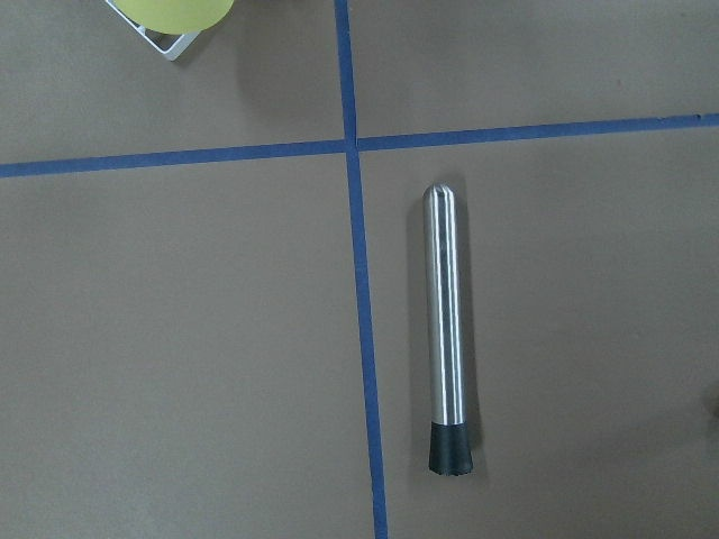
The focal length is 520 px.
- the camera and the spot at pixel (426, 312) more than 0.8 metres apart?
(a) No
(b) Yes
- a
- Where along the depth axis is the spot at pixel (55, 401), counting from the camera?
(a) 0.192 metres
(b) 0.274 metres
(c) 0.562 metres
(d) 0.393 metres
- d
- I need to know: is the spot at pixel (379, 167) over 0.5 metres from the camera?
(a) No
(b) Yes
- a
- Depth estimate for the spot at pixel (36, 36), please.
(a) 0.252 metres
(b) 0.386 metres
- b
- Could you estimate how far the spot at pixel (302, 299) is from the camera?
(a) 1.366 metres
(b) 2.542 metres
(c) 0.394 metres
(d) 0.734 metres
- c
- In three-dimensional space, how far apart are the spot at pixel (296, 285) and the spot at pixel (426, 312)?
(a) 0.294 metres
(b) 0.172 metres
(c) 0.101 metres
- c
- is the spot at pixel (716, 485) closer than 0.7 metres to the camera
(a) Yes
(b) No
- a
